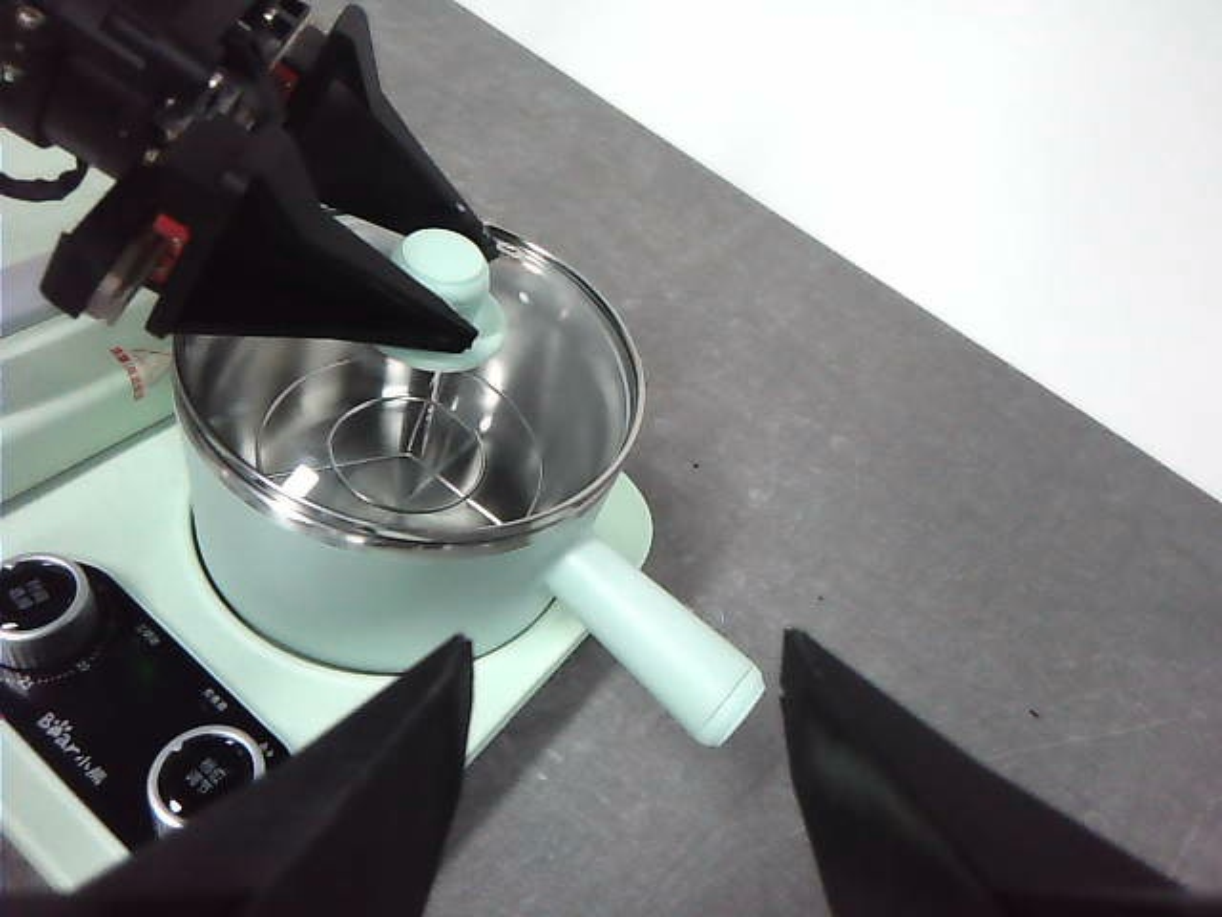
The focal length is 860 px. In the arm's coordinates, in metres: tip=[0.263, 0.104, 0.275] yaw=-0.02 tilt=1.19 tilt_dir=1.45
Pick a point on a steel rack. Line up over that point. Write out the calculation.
Steel rack: at (411, 449)
Where the gripper would land: below the picture
Gap right in the picture ≈ -0.051 m
Gap up in the picture ≈ 0.180 m
Picture right, in the arm's axes = (cos(yaw), sin(yaw)) = (cos(-0.02), sin(-0.02)) = (1.000, -0.020)
Picture up, in the arm's axes = (-sin(yaw), cos(yaw)) = (0.020, 1.000)
Move = gap right * picture right + gap up * picture up = -0.051 * (1.000, -0.020) + 0.180 * (0.020, 1.000) = (-0.047, 0.181) m
New position = tip + move = (0.263, 0.104) + (-0.047, 0.181) = (0.216, 0.285) m
Distance to move = sqrt((-0.047)^2 + 0.181^2) = 0.187 m
Lined up before moving (within 0.02 m)? 0.187 >= 0.02, so no
